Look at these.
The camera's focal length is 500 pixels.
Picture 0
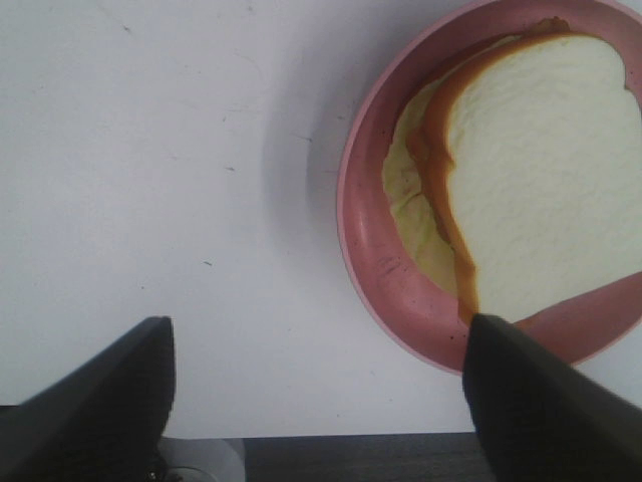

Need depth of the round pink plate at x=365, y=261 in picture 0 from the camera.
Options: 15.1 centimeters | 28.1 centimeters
28.1 centimeters
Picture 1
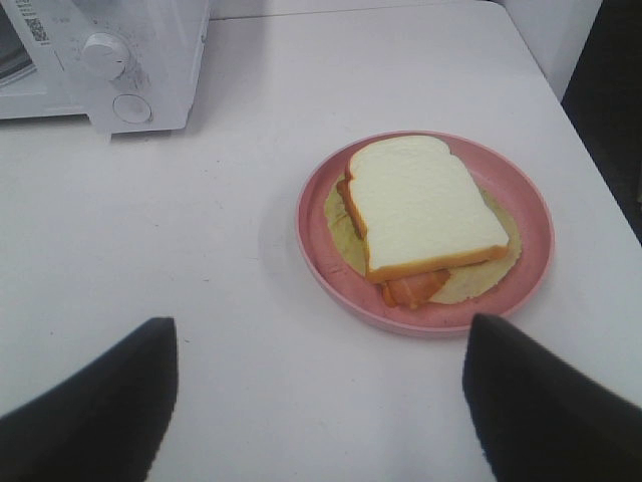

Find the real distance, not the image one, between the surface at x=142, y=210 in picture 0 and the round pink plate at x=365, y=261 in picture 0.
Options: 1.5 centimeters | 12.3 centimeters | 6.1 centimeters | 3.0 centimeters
12.3 centimeters
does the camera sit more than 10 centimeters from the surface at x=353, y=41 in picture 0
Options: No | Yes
Yes
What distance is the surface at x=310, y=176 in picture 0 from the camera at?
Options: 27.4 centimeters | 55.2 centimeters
27.4 centimeters
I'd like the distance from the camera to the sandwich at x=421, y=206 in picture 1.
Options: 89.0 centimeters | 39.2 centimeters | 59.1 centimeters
39.2 centimeters
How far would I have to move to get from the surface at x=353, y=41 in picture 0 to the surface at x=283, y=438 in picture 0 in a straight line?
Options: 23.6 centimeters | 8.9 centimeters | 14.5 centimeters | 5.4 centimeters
23.6 centimeters
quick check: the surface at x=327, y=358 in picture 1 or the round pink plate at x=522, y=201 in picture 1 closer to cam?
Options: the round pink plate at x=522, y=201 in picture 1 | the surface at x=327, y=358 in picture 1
the surface at x=327, y=358 in picture 1
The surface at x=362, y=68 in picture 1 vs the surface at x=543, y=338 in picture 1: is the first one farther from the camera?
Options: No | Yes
Yes
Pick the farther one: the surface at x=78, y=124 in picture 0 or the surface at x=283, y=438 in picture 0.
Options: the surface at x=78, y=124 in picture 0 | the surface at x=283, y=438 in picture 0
the surface at x=283, y=438 in picture 0
